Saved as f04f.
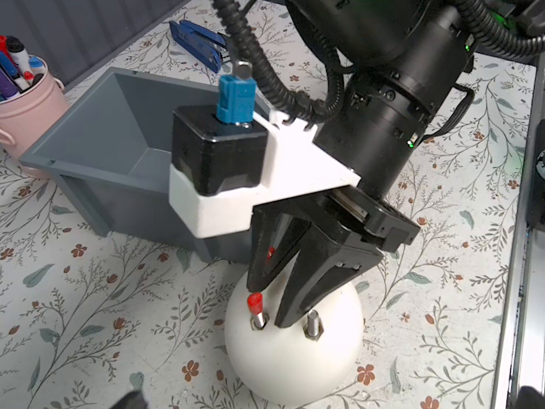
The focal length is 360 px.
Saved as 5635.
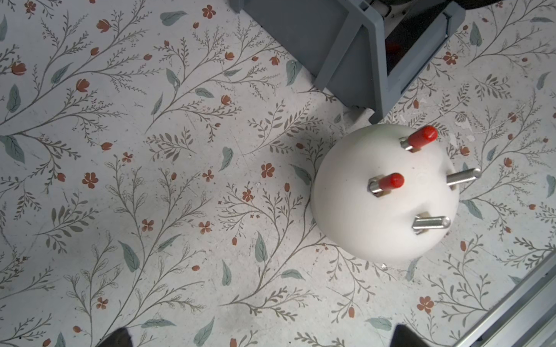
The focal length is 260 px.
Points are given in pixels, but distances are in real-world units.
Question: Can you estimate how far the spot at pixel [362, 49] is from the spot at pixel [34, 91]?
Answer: My estimate is 35.8cm.

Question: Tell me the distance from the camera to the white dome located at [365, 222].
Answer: The camera is 20.4cm from the white dome located at [365, 222].

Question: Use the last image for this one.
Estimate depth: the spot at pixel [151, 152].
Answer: Close to 28.8cm.

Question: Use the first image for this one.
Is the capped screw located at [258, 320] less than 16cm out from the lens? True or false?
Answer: False

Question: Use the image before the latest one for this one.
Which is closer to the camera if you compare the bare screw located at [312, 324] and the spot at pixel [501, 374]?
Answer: The bare screw located at [312, 324], by the look of it.

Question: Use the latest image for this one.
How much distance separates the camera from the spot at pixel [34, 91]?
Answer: Its depth is about 28.2cm.

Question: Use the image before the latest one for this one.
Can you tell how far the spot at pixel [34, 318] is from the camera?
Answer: It's 42.3cm away.

